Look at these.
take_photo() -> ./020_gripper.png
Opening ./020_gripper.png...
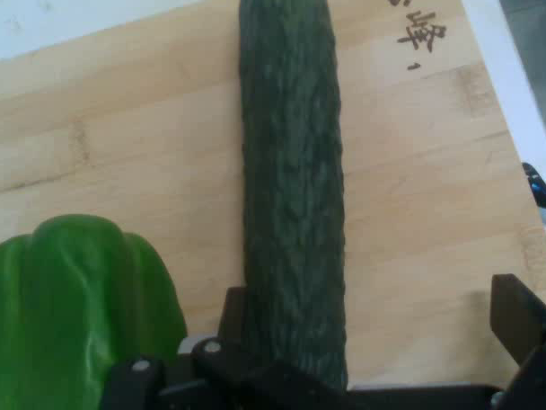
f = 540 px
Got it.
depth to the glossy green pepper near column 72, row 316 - 166 mm
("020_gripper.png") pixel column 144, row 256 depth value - 198 mm
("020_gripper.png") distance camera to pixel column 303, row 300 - 181 mm
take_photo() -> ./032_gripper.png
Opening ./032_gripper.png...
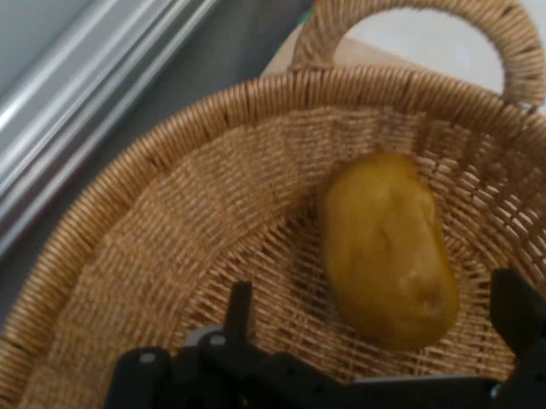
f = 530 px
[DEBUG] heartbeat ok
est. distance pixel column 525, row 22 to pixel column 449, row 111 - 51 mm
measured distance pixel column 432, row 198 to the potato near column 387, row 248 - 34 mm
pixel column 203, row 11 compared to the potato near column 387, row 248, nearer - the potato near column 387, row 248
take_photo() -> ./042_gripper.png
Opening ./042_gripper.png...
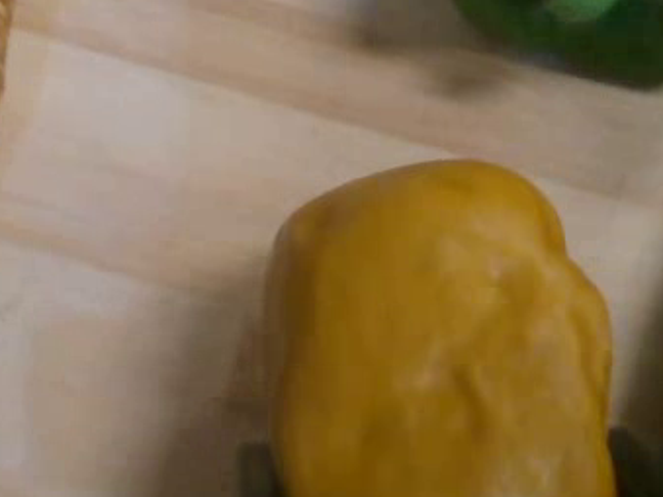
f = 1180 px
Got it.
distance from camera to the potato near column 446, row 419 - 157 mm
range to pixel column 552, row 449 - 156 mm
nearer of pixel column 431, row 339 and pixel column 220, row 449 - pixel column 431, row 339
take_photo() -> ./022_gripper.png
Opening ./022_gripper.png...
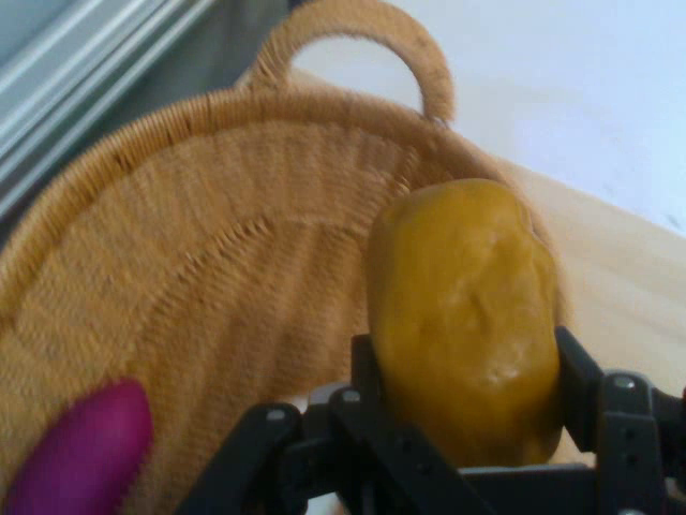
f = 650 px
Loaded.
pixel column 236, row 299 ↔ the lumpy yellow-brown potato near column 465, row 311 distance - 228 mm
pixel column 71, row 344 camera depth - 325 mm
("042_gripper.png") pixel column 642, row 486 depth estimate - 161 mm
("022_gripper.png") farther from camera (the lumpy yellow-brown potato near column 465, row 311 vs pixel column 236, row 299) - pixel column 236, row 299
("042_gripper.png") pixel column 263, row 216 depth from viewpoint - 253 mm
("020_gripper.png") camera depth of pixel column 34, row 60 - 261 mm
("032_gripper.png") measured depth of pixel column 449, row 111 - 252 mm
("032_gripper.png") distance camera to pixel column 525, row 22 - 213 mm
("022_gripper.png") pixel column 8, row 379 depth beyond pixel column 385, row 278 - 131 mm
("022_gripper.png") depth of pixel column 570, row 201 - 404 mm
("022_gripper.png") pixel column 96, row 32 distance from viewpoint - 447 mm
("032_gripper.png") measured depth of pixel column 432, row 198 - 247 mm
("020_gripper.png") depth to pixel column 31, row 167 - 247 mm
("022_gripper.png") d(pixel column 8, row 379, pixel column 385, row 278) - 216 mm
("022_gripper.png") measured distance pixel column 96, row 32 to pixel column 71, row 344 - 233 mm
